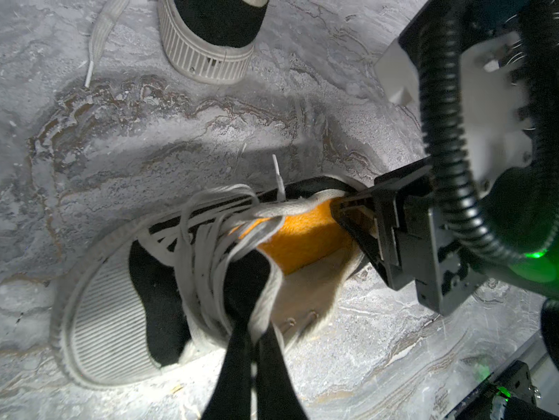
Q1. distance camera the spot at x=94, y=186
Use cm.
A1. 16

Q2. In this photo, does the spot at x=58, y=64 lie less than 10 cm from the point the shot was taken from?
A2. No

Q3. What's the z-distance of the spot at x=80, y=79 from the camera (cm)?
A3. 15

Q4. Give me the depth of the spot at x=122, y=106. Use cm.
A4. 17

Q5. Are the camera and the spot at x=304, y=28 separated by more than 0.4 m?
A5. No

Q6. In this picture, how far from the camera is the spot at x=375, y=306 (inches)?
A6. 11

